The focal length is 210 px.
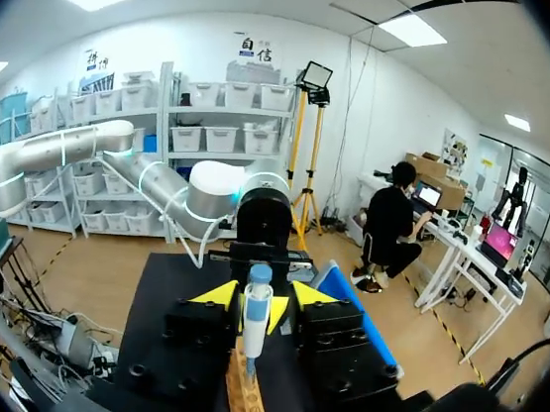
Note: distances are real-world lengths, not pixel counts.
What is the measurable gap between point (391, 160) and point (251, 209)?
3.244 m

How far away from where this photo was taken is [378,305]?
1.538 meters

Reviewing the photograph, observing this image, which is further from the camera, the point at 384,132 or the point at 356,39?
the point at 384,132

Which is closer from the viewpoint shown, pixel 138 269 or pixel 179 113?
pixel 138 269

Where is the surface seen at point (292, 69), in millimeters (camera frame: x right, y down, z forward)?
(221, -1564, 2034)

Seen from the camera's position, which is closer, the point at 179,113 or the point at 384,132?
the point at 179,113

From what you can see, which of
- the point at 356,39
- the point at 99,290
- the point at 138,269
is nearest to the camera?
the point at 99,290

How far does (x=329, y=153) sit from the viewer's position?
2551 mm

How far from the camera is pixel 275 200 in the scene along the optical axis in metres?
0.240

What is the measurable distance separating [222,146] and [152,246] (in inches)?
49.66

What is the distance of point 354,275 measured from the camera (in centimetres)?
187.3

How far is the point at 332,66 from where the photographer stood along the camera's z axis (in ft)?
6.859

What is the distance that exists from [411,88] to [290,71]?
6.636 feet

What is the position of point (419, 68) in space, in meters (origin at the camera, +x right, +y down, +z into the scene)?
(2.281, -2.127, 2.128)

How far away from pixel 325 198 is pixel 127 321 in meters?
2.661

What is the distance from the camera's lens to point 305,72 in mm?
1389

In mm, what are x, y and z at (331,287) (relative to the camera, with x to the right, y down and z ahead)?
(122, 173, 411)

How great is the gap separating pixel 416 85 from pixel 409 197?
2074 millimetres

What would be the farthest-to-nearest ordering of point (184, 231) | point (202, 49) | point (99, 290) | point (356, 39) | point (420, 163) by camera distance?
point (420, 163) → point (356, 39) → point (202, 49) → point (99, 290) → point (184, 231)

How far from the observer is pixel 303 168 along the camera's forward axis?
254.5 centimetres

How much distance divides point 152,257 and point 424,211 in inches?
84.16

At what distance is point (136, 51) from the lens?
1493 mm

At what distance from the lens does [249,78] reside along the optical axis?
1.983 meters
